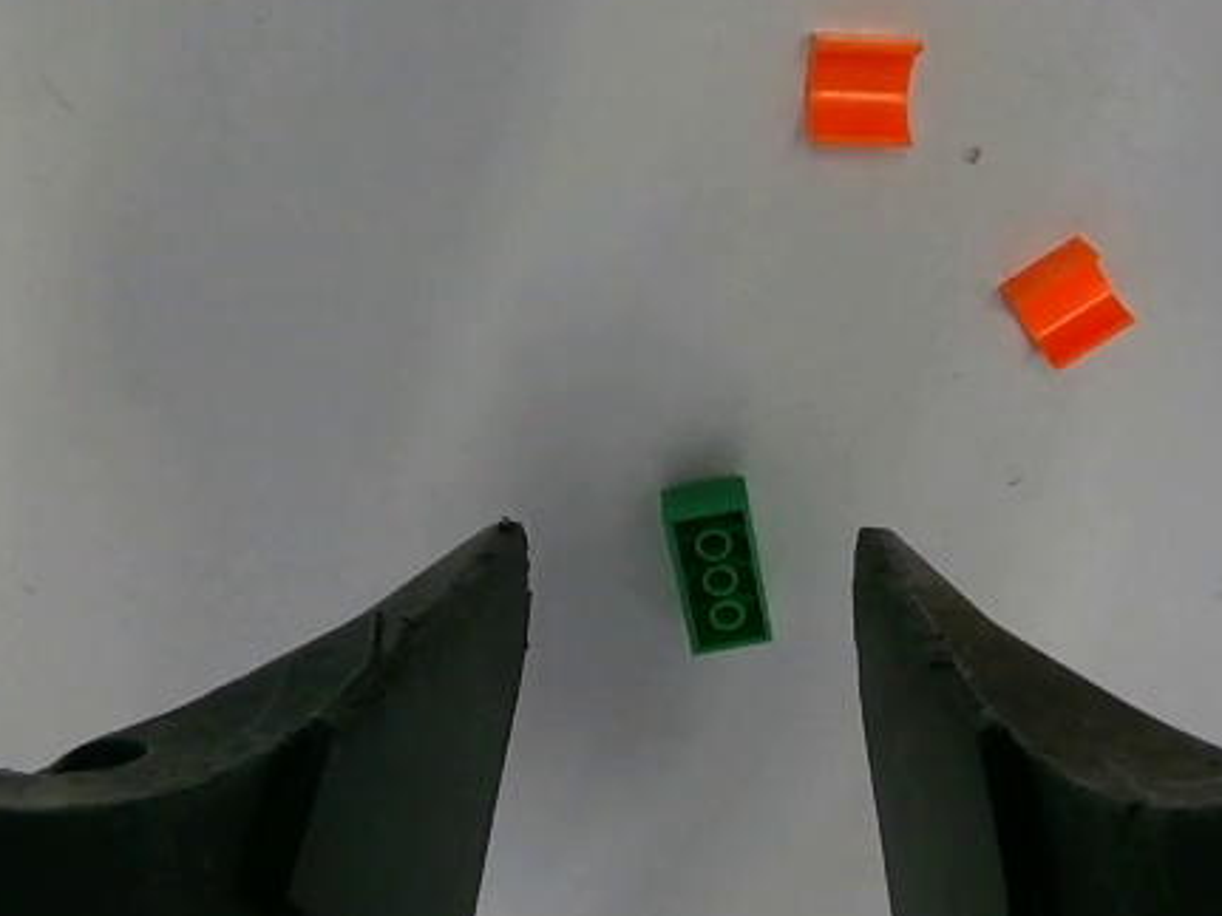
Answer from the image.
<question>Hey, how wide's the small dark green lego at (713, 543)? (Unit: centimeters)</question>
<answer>roughly 1.5 cm</answer>
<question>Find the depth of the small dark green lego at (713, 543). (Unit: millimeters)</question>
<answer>Estimated at 205 mm.</answer>
